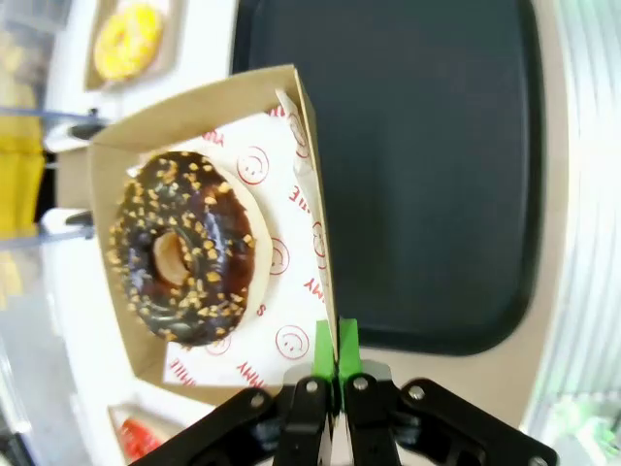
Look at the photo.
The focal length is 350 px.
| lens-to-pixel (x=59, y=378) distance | 40.7 cm. |
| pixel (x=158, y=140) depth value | 16.6 cm. |
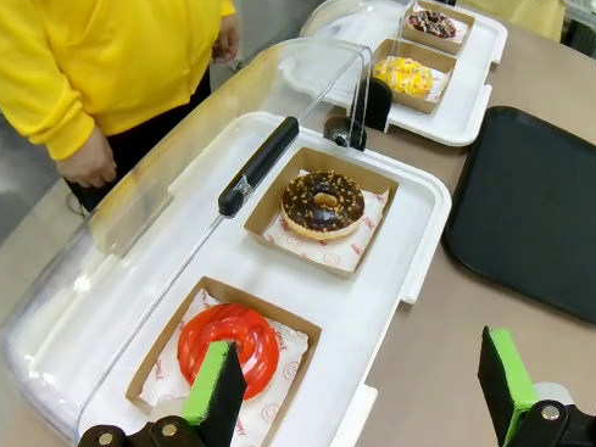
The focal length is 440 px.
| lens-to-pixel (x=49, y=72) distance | 44.7 cm. |
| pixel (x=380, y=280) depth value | 46.7 cm. |
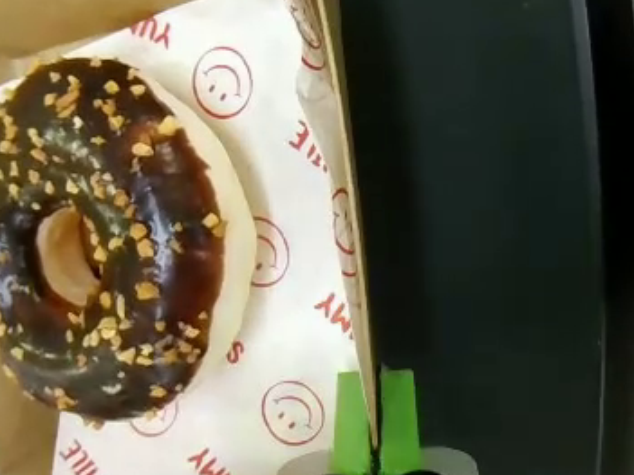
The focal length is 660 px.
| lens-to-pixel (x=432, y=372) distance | 19.2 cm. |
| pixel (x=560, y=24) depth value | 16.5 cm. |
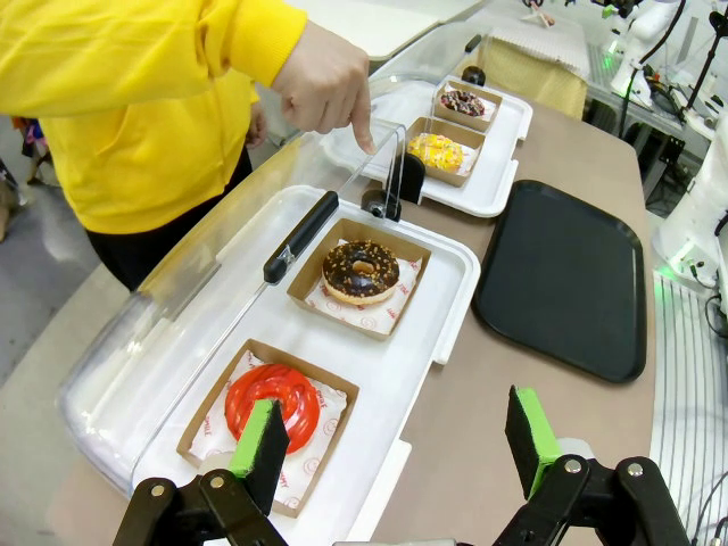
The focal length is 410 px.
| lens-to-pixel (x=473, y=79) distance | 86.9 cm. |
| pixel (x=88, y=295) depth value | 145.3 cm. |
